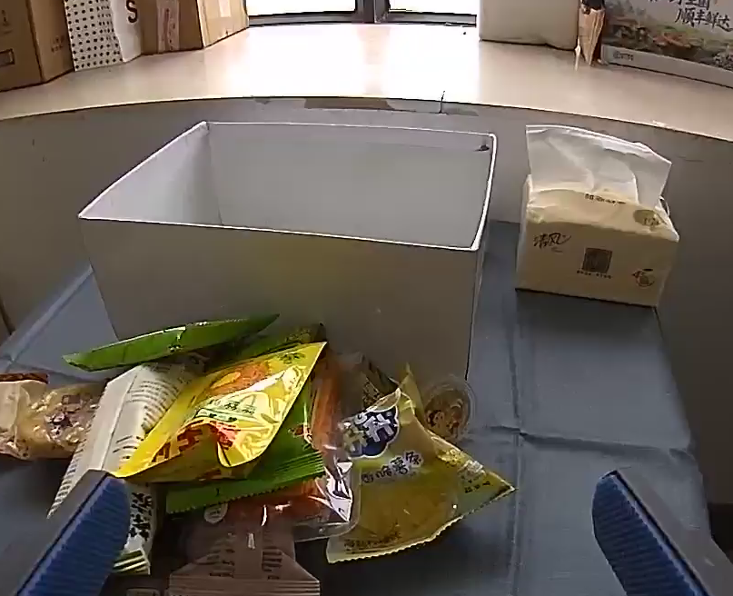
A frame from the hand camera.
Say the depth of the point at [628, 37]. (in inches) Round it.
27 inches
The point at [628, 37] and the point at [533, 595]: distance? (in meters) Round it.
0.76 meters
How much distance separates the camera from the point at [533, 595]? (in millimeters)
260 millimeters
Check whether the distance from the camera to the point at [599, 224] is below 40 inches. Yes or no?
Yes
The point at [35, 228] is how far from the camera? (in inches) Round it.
29 inches
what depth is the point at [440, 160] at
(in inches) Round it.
19 inches
